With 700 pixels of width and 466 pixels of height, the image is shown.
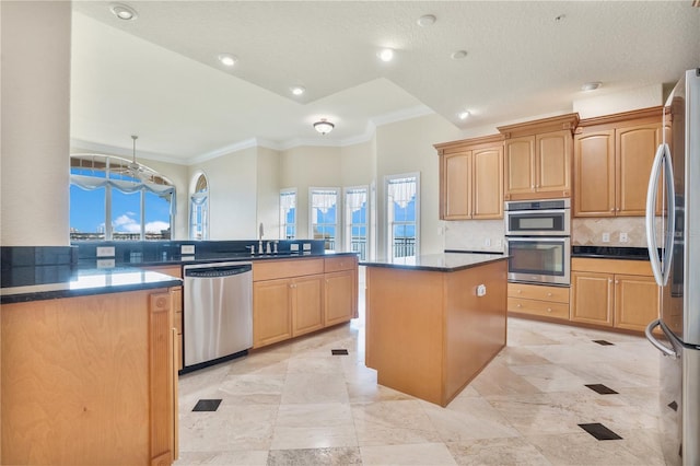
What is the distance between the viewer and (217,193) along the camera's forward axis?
26.8 ft

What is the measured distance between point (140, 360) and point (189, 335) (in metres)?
1.32

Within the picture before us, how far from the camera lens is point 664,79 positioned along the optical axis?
11.4 feet

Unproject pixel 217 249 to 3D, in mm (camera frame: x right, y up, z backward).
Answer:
(-1405, -179, -3482)

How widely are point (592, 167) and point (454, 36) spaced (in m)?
2.51

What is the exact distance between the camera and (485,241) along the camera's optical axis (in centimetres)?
479

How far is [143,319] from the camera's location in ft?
4.53

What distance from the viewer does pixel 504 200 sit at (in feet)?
14.4

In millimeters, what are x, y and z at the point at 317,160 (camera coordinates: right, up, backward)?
(-687, 1548, -7008)

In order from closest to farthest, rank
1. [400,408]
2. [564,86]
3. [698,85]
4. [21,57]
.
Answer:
[698,85] → [21,57] → [400,408] → [564,86]

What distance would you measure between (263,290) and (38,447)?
2.01m

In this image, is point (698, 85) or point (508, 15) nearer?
point (698, 85)

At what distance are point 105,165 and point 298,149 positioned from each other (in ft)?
15.8

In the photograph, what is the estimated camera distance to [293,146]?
721cm

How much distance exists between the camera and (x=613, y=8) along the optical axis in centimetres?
235

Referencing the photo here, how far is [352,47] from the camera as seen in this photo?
2779 millimetres

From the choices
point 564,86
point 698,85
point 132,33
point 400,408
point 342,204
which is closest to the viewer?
point 698,85

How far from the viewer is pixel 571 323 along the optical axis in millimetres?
3961

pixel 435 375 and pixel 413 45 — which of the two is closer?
pixel 435 375

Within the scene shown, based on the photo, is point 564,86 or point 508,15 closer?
point 508,15

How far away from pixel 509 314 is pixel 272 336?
3.15 meters

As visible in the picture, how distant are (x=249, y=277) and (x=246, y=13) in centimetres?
208

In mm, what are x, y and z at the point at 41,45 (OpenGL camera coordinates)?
(-1547, 939, -1648)
